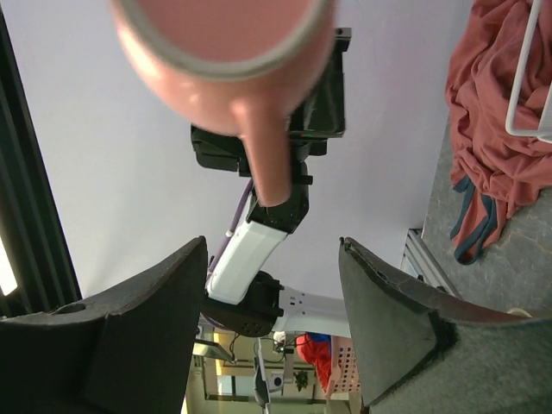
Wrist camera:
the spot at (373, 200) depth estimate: 33.1 inches
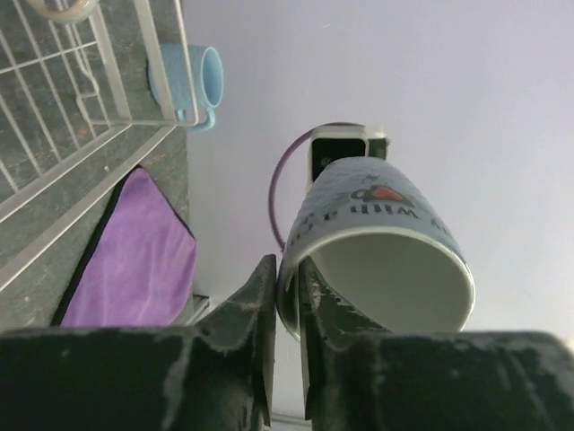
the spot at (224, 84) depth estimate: 27.1 inches
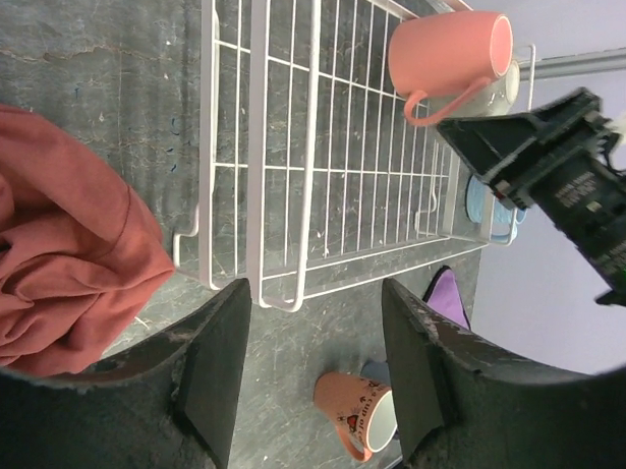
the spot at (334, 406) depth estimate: 17.5 inches
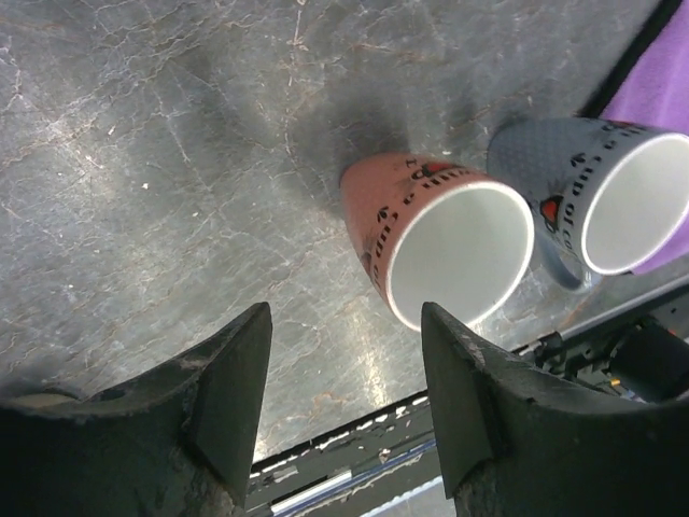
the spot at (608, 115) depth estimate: 10.4 inches
